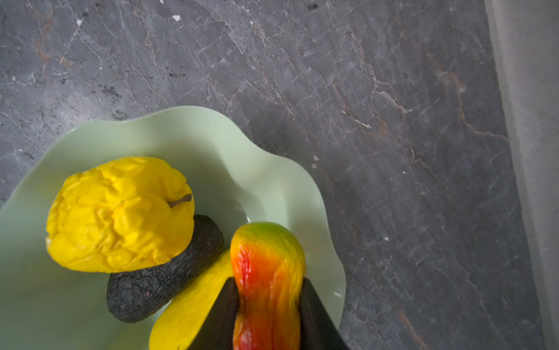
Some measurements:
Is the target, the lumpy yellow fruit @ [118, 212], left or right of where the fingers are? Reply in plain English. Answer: Aligning the TCP with the lumpy yellow fruit @ [118, 212] requires a shift to the left.
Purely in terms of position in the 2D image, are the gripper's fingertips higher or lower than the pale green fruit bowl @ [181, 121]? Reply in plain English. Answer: The gripper's fingertips are lower in the 2D image.
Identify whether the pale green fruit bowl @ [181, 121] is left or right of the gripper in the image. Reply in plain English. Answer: To center on the pale green fruit bowl @ [181, 121], the arm must translate left.
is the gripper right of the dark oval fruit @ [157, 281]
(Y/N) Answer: Y
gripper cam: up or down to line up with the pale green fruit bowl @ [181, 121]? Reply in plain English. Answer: To aim directly at the pale green fruit bowl @ [181, 121], the end effector must shift, in its own camera frame, up.
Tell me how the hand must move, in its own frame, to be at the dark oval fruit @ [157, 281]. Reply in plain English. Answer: In gripper coordinates, the offset from the fingertips to the dark oval fruit @ [157, 281] is 7.7 cm left, 3.5 cm down and 2.9 cm forward.
